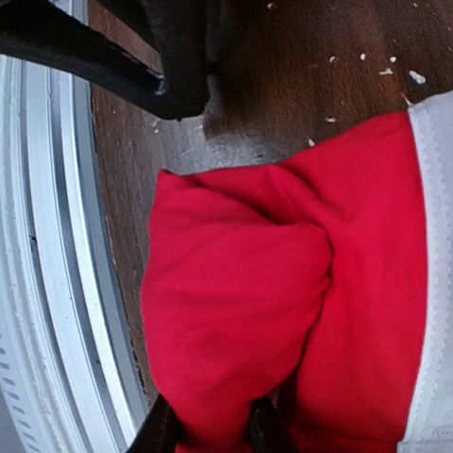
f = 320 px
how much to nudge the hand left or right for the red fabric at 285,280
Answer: Should be 16mm right.
